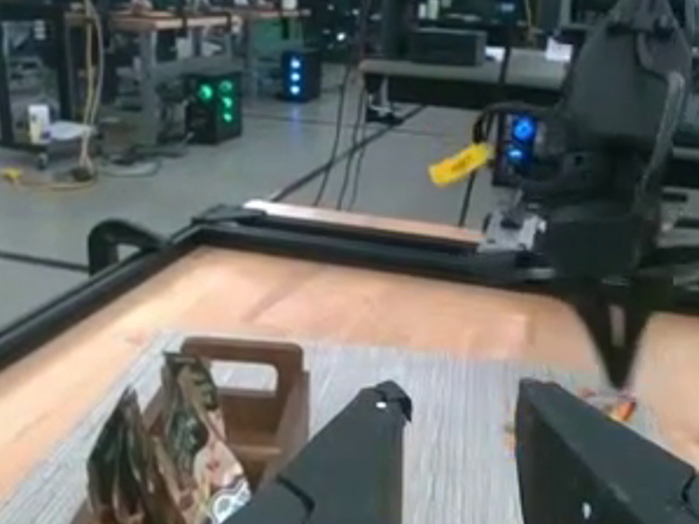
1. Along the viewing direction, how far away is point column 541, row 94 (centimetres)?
111.1 centimetres
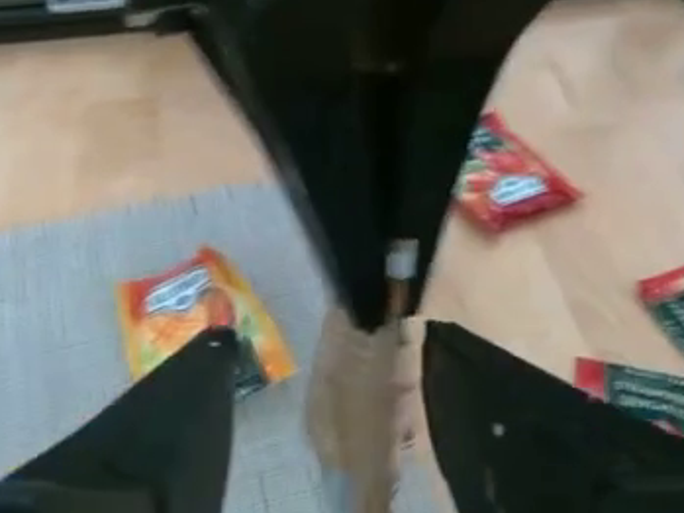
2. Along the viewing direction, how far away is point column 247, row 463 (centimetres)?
25.5 centimetres
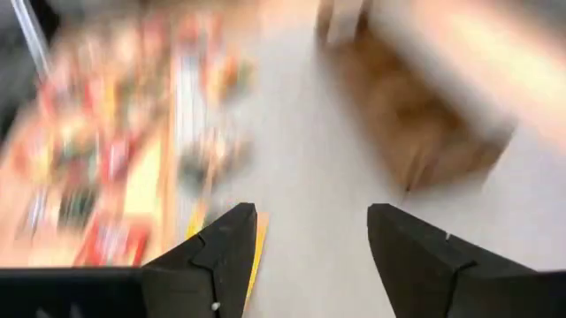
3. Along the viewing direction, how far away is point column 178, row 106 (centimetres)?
37.7 centimetres
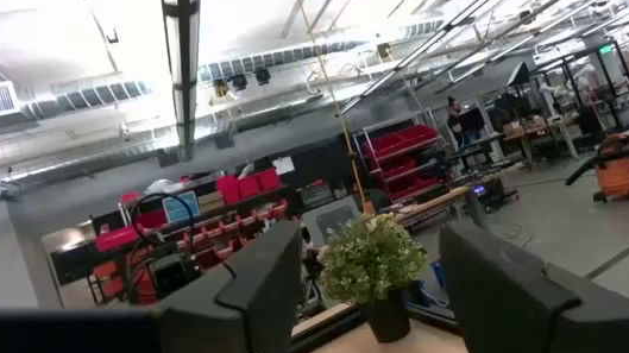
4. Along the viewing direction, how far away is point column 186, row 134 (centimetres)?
432.8 centimetres
